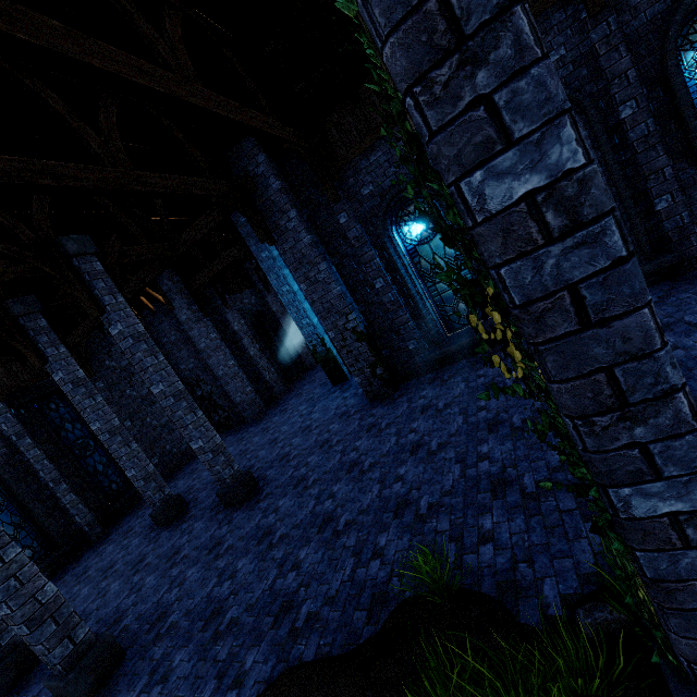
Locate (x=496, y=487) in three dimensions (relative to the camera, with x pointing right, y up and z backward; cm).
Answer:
(199, -188, -471)

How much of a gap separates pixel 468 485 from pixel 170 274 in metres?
15.2

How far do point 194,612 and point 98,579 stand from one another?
545 centimetres

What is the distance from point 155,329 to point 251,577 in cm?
1446

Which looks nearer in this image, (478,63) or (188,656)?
(478,63)

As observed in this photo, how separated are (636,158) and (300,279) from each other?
782 centimetres

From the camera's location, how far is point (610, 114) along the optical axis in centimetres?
686

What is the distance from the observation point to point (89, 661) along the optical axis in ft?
17.2

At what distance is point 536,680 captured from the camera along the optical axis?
2473 mm

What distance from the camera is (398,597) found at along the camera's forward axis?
157 inches

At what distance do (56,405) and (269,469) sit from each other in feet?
31.8

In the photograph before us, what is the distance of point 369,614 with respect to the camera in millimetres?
3971

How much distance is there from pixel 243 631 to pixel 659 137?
11.0 m

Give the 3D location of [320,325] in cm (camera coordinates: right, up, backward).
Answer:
(-111, 94, -1396)

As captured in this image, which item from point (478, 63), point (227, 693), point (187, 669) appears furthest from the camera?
point (187, 669)

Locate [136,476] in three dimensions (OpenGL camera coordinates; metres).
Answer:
(-5.96, -3.60, -9.80)

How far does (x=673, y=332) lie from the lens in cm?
572

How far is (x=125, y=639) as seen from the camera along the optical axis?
6.02 m

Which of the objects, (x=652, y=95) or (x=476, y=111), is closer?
(x=476, y=111)

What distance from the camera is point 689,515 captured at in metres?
1.58

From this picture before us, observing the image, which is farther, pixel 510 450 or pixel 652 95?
pixel 652 95

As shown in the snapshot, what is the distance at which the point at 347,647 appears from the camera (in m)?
3.75

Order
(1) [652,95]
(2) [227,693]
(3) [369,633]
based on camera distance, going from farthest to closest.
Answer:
(1) [652,95] → (2) [227,693] → (3) [369,633]
